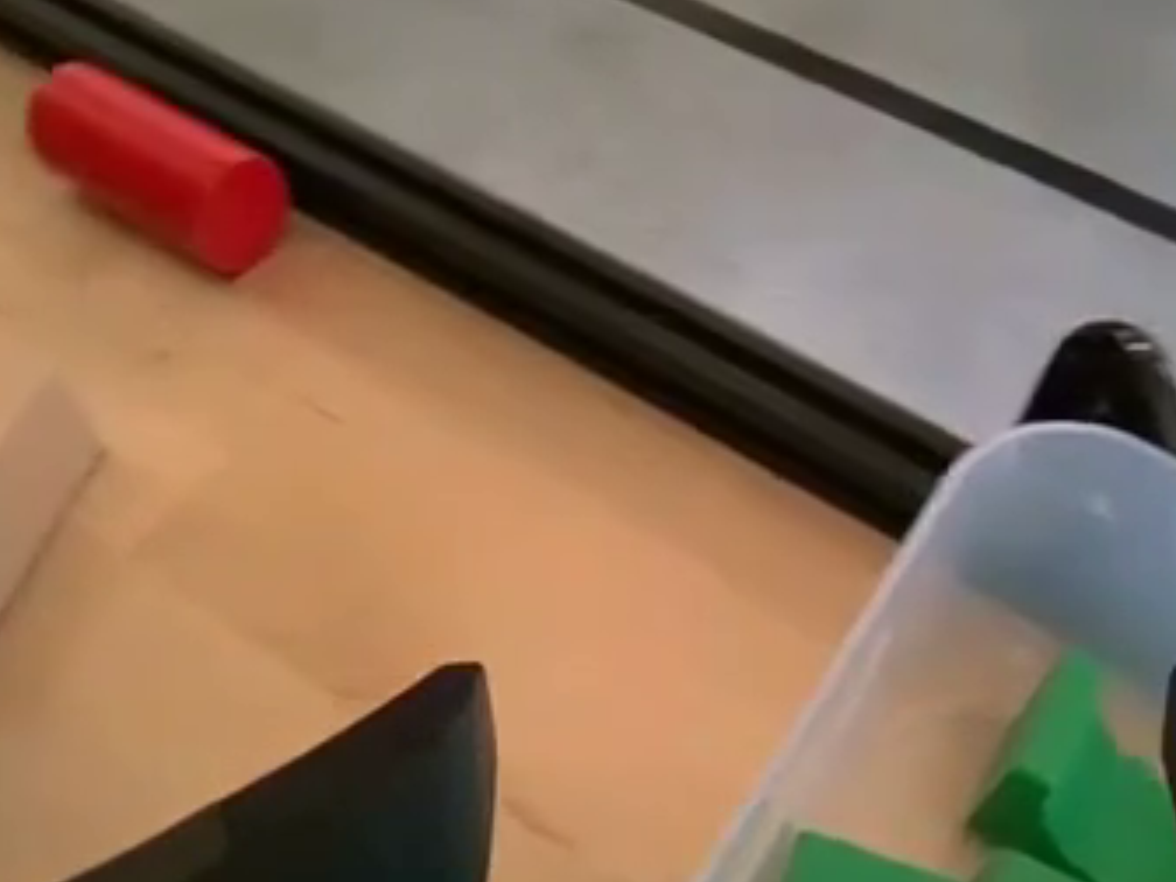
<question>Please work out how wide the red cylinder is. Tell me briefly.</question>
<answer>The red cylinder is roughly 30 millimeters across.</answer>
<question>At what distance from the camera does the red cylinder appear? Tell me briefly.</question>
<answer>The red cylinder sits 272 millimeters from the camera.</answer>
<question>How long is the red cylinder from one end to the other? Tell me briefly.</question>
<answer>The object referred to as the red cylinder is roughly 66 millimeters long.</answer>
